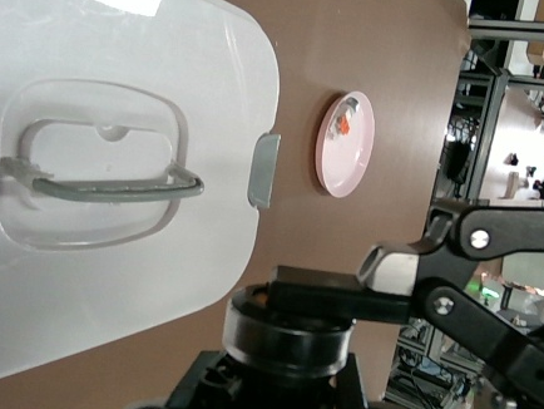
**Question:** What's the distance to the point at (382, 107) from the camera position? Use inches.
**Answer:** 36.8 inches

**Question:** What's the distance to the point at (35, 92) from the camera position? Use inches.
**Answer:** 9.8 inches

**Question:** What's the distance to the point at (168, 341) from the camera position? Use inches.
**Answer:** 23.7 inches

